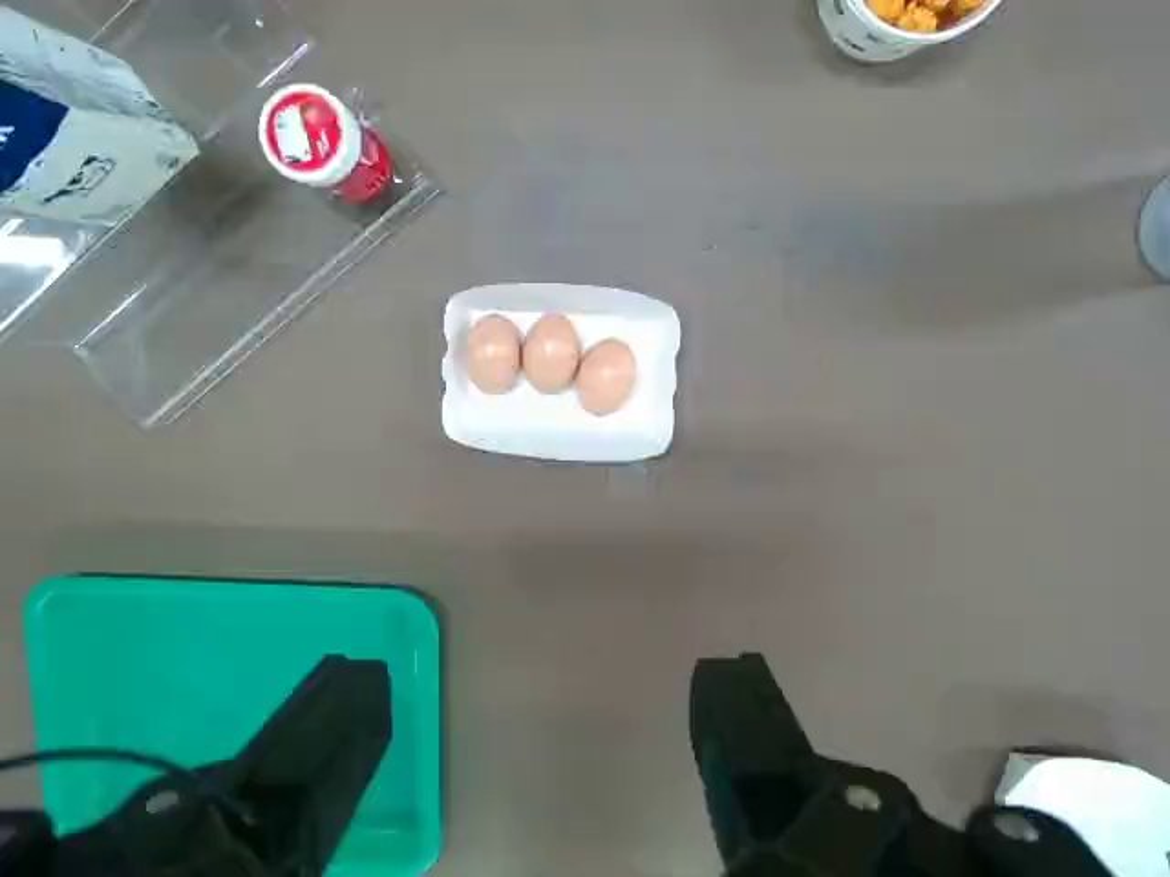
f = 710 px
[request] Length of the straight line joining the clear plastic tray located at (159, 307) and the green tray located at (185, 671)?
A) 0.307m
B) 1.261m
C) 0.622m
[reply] A
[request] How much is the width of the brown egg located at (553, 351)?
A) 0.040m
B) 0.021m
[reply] A
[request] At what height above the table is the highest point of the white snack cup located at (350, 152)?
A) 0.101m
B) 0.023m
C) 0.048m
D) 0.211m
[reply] A
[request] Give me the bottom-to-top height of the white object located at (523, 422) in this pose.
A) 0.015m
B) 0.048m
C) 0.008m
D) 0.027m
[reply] D
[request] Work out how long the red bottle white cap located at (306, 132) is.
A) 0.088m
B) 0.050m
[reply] A
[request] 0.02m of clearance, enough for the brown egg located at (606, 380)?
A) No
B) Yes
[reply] A
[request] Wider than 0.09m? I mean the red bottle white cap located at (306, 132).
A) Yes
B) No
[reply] B
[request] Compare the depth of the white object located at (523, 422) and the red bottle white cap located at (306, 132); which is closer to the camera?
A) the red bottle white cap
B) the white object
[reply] A
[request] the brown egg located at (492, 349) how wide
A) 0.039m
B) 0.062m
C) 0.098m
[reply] A
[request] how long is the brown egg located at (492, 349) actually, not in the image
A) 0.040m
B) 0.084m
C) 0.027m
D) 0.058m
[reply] D
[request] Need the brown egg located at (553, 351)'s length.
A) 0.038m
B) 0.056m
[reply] B
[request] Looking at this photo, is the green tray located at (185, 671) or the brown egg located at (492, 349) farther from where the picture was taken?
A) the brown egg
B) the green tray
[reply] B
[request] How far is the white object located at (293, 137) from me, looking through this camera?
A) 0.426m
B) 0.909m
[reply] A
